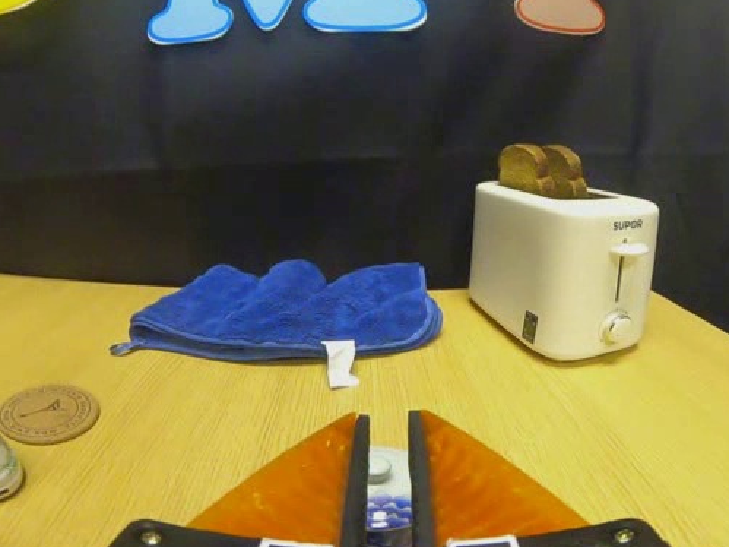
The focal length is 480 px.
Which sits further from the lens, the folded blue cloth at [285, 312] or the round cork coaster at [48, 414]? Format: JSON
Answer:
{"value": "folded blue cloth"}
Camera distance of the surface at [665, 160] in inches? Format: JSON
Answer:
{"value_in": 23.4}
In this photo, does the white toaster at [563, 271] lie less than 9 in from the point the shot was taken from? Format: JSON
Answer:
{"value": false}
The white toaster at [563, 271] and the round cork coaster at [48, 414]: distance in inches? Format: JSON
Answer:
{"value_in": 17.2}
